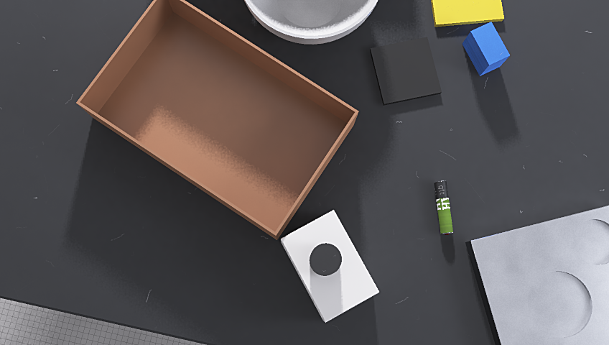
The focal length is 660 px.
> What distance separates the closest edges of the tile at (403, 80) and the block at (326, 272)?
4.2 in.
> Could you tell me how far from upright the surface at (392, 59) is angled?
90 deg.
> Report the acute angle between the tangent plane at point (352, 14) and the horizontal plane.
47 deg.
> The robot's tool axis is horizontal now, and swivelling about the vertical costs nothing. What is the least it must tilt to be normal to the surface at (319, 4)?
90 deg.
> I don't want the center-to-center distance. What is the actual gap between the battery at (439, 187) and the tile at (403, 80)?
3.0 in.
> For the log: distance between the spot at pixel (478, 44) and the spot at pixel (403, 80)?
2.7 in.
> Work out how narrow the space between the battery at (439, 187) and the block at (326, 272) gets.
2.9 in.
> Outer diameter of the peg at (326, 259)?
0.9 in.
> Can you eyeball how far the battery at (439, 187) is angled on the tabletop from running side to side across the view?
85 deg.
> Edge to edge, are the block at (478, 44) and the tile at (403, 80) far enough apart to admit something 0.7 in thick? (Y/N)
Y.
